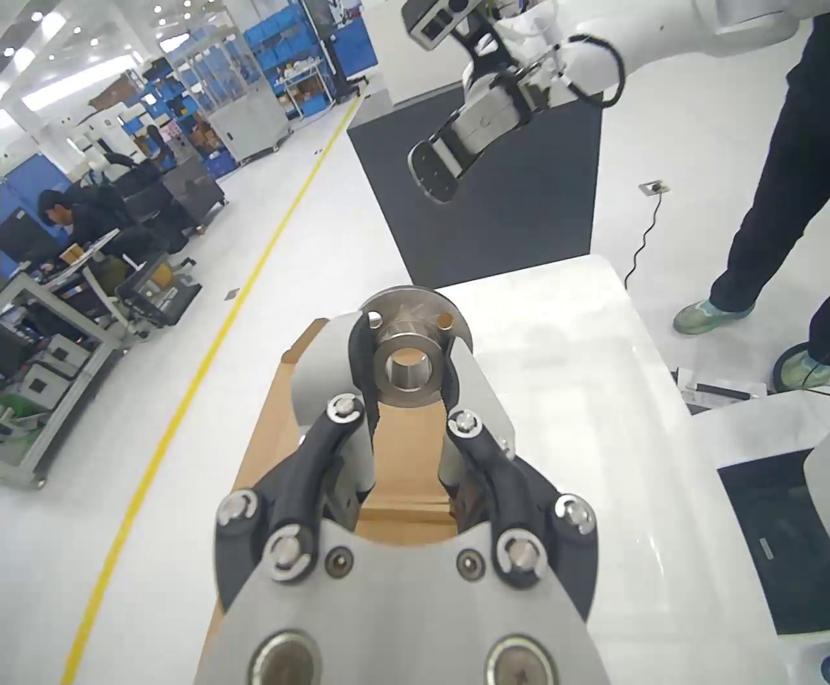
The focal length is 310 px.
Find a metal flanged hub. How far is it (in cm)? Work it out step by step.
Location: (413, 322)
Endpoints: (409, 285), (431, 403)
Size in the image = √((431 − 409)² + (403 − 285)²) = 120 px
Real size ≈ 5.0 cm
Distance from the camera = focal length × real size ÷ size in the image = 310 × 5.0 ÷ 120 = 12.9 cm
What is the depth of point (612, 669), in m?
0.268
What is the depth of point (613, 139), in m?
2.070
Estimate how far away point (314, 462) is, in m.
0.078
